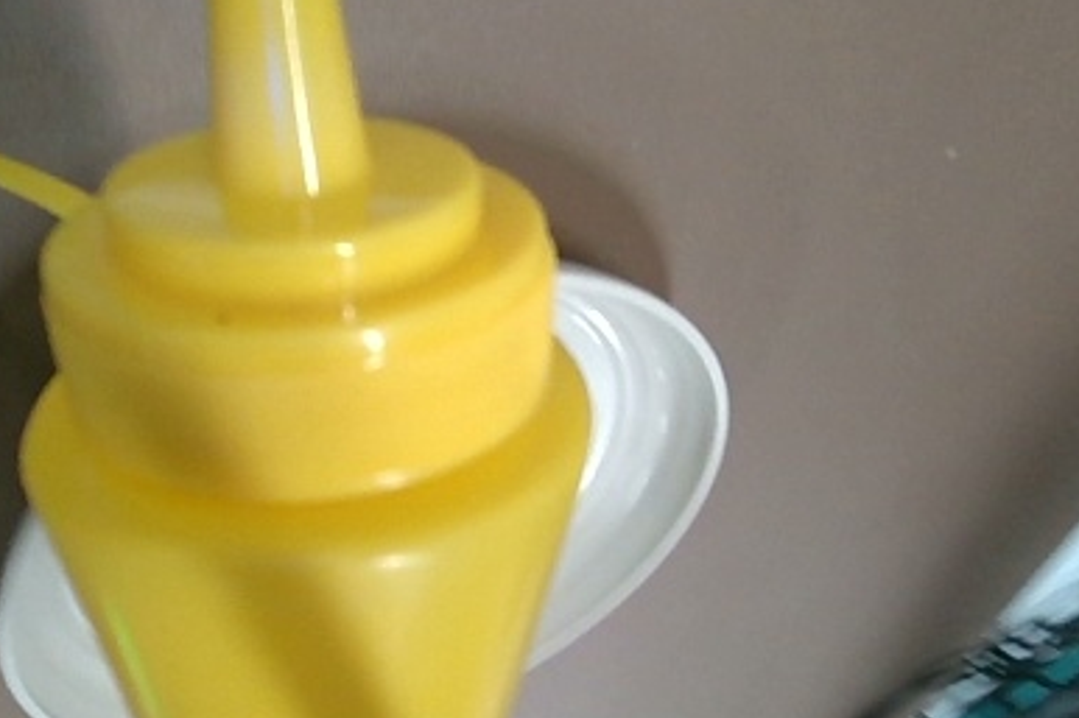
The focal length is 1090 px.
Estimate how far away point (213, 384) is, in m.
0.073
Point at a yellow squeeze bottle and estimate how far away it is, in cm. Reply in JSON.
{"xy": [306, 437], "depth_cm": 7.4}
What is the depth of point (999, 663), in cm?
80.5
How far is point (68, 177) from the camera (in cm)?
19.8
